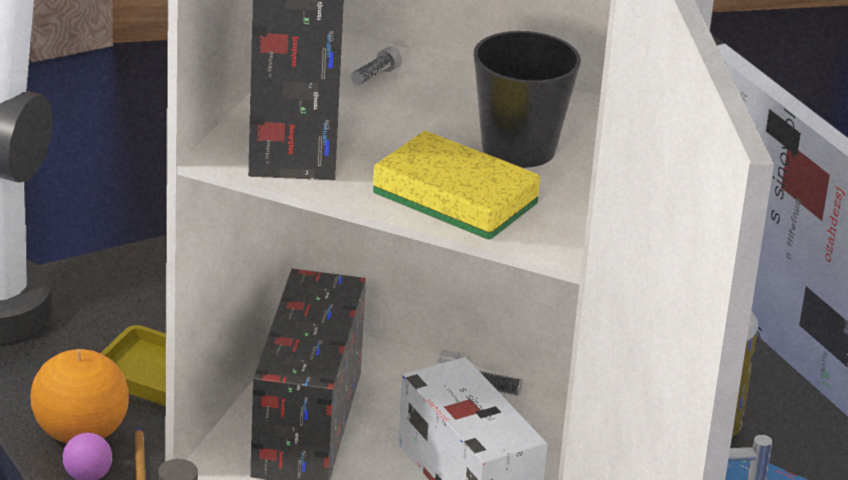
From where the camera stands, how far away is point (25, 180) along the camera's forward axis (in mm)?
2177

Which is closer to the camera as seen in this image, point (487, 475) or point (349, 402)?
point (487, 475)

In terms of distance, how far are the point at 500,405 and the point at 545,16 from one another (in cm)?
31.6

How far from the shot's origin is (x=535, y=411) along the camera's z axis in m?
2.197

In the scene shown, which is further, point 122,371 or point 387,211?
point 122,371

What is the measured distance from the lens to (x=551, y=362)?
2.214 m

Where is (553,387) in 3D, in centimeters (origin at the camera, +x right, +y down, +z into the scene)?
(11.2, 12.8, 222.7)

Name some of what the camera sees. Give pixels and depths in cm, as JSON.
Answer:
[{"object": "box", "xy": [307, 377], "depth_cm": 204.7}, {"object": "cup", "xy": [523, 94], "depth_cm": 191.5}]

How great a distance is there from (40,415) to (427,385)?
1.043ft

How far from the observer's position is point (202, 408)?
2115 millimetres

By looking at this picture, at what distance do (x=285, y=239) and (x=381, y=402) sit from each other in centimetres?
16.2

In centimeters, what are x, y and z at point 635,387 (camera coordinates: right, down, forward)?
(13.9, 9.7, 168.9)

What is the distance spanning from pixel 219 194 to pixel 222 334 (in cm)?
14.2

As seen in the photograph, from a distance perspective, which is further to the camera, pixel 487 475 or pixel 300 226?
pixel 300 226

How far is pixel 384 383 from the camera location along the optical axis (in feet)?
7.277

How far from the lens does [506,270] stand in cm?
218.5

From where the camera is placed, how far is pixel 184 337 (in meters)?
2.038

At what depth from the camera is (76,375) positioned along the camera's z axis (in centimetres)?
209.2
